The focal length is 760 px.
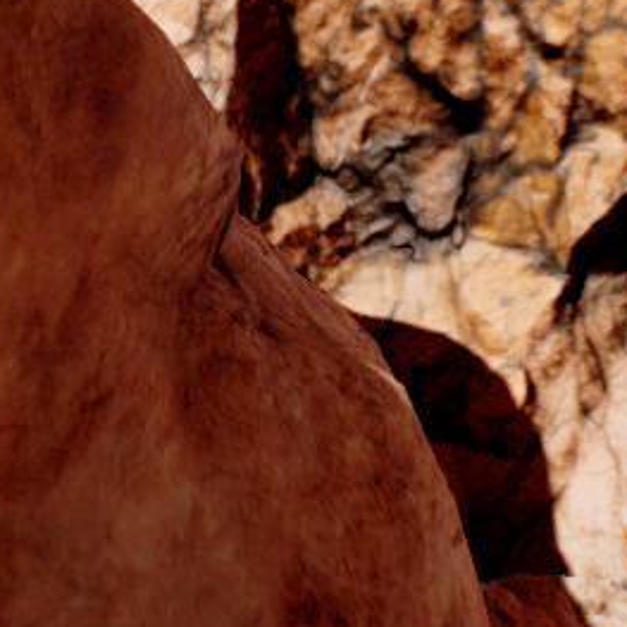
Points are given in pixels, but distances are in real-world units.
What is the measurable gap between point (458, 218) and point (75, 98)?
19.2m

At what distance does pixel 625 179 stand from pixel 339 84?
752 cm

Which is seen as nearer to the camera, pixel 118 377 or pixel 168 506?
pixel 118 377

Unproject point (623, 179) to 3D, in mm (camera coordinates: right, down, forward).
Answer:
(6904, -3025, 18045)

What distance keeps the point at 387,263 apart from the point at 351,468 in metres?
17.0

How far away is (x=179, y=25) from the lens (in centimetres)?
1905

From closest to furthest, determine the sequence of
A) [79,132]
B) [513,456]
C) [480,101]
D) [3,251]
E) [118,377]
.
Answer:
[3,251], [79,132], [118,377], [513,456], [480,101]

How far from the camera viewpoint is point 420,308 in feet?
66.8

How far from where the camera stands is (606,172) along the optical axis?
1810 cm

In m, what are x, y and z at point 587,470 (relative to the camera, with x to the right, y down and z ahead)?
(6.07, 3.55, 17.91)

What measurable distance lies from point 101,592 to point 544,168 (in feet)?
58.2

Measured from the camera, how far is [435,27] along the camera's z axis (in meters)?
18.9

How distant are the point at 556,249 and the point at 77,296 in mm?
17846

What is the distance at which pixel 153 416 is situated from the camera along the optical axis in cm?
304

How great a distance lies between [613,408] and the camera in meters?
19.1

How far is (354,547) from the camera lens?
4365mm

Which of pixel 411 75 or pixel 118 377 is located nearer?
pixel 118 377

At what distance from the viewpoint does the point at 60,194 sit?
2.48 m

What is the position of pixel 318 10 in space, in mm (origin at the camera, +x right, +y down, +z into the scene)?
(31, -7880, 19926)

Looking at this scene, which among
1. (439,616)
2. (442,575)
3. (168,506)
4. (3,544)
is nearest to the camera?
(3,544)

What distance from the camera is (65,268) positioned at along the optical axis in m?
2.57

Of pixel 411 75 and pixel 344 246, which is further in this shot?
pixel 344 246

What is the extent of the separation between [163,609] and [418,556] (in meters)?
2.37
